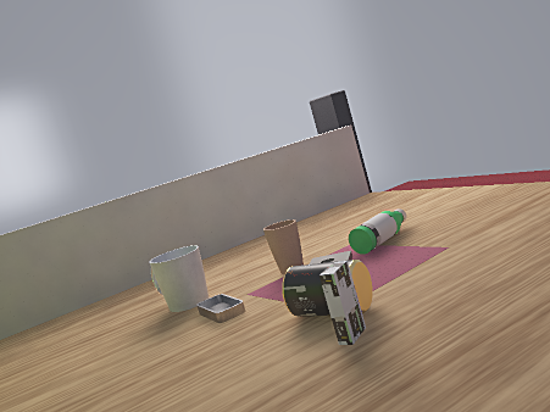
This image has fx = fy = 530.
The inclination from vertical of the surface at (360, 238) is 0°.
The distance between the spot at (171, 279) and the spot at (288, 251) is 9 in.
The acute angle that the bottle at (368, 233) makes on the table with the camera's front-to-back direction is 43°.
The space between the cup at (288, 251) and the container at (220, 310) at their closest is 5 in.
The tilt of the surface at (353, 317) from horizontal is 90°.
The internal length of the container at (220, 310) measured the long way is 4 in.
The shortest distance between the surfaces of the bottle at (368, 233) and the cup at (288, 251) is 4 in.
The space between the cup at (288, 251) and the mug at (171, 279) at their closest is 5 in.
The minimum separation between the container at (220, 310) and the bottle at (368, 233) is 10 in.
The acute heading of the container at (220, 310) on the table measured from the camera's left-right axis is 59°.
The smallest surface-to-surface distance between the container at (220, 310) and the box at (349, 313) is 9 in.
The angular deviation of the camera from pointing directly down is 82°.
